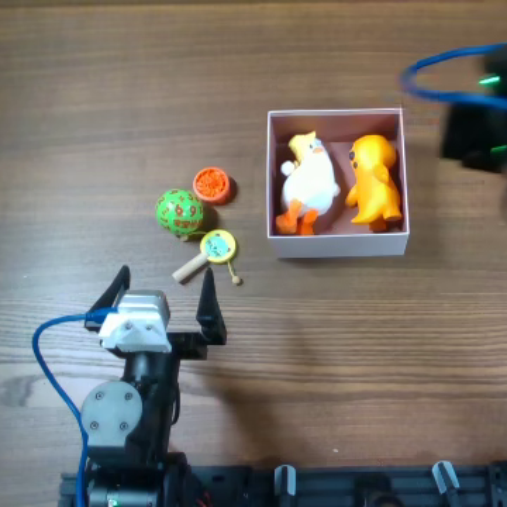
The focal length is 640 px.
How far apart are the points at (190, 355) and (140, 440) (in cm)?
12.3
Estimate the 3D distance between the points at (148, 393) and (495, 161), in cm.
42.1
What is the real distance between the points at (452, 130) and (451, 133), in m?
0.003
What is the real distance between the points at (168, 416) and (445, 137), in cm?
40.6
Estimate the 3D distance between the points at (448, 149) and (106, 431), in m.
0.417
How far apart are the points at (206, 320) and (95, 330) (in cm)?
13.0
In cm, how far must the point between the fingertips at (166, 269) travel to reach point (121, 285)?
5.5
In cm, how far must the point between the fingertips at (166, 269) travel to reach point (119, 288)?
5.7
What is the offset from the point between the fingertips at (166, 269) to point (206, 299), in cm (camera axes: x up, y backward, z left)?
-3.2, 4.2, -5.5
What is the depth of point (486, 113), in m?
0.599
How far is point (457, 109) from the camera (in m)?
0.617
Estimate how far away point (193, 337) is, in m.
0.688
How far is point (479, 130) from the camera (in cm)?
60.5
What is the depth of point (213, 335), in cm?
71.8
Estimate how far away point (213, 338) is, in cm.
72.8
